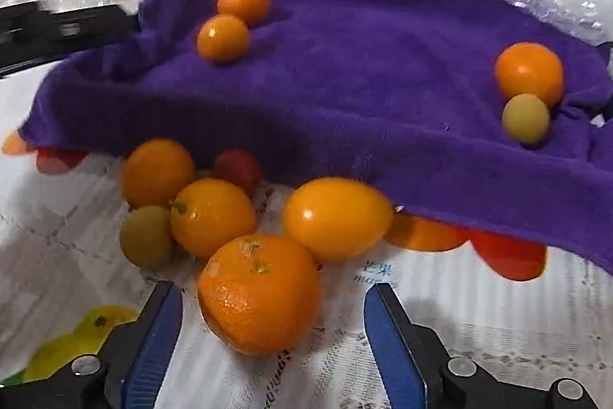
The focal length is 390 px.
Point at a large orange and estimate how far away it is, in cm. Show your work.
Position in the image: (259, 286)
Endpoints: (204, 316), (317, 271)
Span in pixels = √((317 − 204)² + (316 − 271)²) = 122 px
True span ≈ 3.9 cm
Depth = focal length × true span / span in pixels = 390 × 3.9 / 122 = 12.5 cm
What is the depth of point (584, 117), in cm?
16.8
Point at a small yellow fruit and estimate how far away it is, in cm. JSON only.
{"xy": [526, 115], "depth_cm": 16.3}
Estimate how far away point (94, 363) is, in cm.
7.2
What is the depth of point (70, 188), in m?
0.194
